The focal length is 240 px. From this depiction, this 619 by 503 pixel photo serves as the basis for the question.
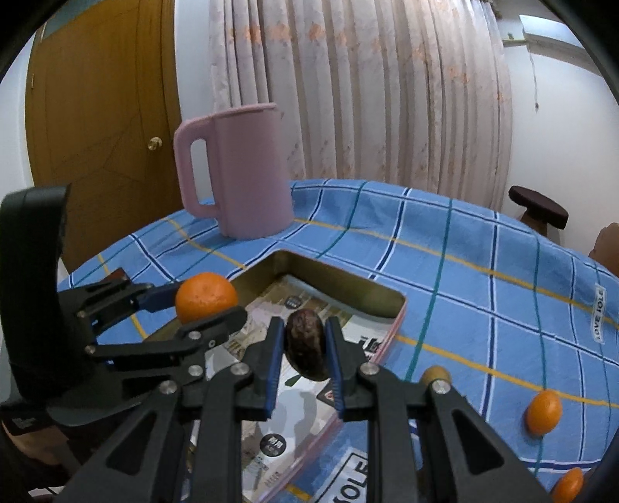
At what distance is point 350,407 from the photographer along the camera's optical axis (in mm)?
66

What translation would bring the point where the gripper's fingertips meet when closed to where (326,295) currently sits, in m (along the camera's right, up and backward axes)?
(0.025, 0.004, -0.121)

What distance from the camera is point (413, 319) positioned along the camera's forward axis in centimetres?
21.3

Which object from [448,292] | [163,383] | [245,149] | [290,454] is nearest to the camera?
[163,383]

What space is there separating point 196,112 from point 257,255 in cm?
81.4

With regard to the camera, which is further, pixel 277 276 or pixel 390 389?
pixel 277 276

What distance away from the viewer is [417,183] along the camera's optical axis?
1197 mm

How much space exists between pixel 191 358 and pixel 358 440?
123 millimetres

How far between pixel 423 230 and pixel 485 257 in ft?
0.338

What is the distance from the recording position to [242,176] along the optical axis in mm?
330

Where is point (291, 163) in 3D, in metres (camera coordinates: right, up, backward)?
(-0.046, 0.437, -0.953)

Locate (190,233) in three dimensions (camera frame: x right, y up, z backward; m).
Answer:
(-0.205, 0.057, -0.397)

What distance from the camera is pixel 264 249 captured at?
13.67 inches

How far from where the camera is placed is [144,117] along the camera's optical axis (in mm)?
666

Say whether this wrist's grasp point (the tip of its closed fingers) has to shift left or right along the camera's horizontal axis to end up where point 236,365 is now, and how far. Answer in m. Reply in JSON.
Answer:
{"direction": "left", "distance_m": 0.025}

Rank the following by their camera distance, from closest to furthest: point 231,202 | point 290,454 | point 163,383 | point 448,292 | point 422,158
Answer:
1. point 163,383
2. point 290,454
3. point 448,292
4. point 231,202
5. point 422,158

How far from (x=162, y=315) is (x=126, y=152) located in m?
0.873

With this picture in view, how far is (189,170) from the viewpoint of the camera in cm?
30.1

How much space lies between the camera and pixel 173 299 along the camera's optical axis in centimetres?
16.0

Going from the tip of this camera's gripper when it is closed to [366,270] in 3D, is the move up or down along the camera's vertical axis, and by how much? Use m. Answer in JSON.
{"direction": "up", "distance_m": 0.030}

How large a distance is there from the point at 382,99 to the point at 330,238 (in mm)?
1022

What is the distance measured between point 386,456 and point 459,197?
193.6 centimetres

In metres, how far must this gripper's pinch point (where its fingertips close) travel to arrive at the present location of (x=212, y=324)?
0.055

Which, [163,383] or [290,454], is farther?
[290,454]

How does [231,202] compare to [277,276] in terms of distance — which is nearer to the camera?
[277,276]

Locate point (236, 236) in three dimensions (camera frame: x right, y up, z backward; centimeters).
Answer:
(-10.9, 4.8, -38.1)

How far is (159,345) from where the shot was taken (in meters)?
0.099
